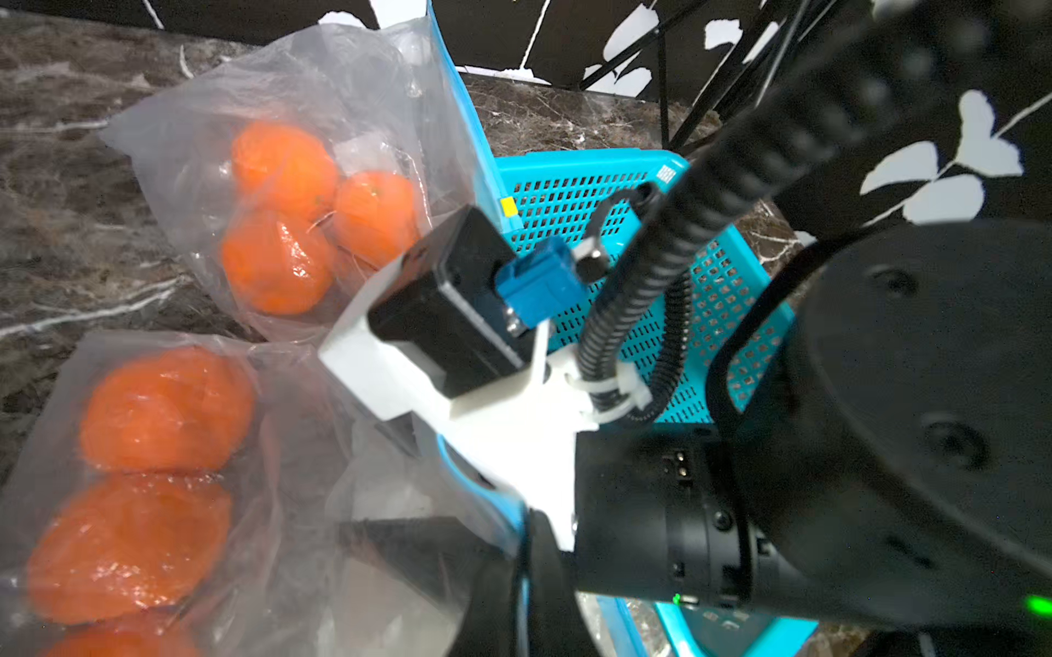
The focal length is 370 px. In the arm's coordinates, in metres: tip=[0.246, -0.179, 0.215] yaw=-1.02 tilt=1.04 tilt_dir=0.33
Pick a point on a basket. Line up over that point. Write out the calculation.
Basket: pixel (556, 185)
Where the gripper would land: (416, 542)
Error right in the image ≈ 0.079 m
Error up in the image ≈ 0.271 m
Image right, in the arm's axes = (cos(yaw), sin(yaw)) = (cos(-1.02), sin(-1.02)) = (0.523, -0.852)
Image up, in the arm's axes = (-sin(yaw), cos(yaw)) = (0.852, 0.523)
Move = error right · image right + error up · image up = 0.079 · (0.523, -0.852) + 0.271 · (0.852, 0.523) = (0.272, 0.074) m
Target = tip + move = (0.246, -0.179) + (0.272, 0.074) = (0.518, -0.105) m
Distance to move = √(0.272² + 0.074²) = 0.282 m
Lined up before the move (within 0.02 m)? 0.282 ≥ 0.02, so no
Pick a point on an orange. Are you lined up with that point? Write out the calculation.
Orange: pixel (170, 409)
Where the gripper would land: (416, 542)
Error right in the image ≈ -0.142 m
Error up in the image ≈ 0.054 m
Image right, in the arm's axes = (cos(yaw), sin(yaw)) = (cos(-1.02), sin(-1.02)) = (0.523, -0.852)
Image up, in the arm's axes = (-sin(yaw), cos(yaw)) = (0.852, 0.523)
Move = error right · image right + error up · image up = -0.142 · (0.523, -0.852) + 0.054 · (0.852, 0.523) = (-0.028, 0.149) m
Target = tip + move = (0.246, -0.179) + (-0.028, 0.149) = (0.218, -0.030) m
Distance to move = √((-0.028)² + 0.149²) = 0.152 m
Lined up (within 0.02 m)? 0.152 ≥ 0.02, so no
